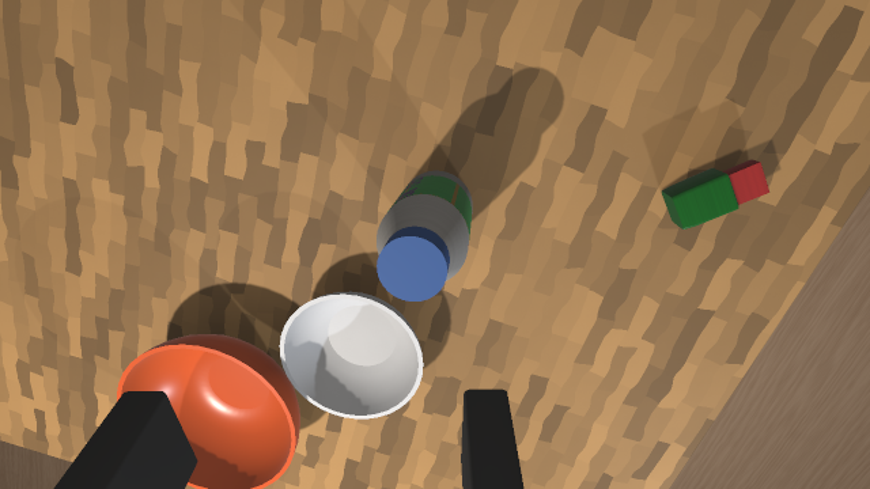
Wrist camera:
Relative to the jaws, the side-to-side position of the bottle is 0.8 inches right.
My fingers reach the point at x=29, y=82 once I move 9.0 inches left, 1.1 inches up and 9.0 inches forward.
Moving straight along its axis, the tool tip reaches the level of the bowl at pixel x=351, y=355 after 6.6 inches.
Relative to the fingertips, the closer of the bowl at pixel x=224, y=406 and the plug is the plug.
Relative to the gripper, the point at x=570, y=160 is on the right.
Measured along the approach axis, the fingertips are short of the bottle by 3.7 inches.
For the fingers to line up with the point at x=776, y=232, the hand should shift 9.0 inches right.
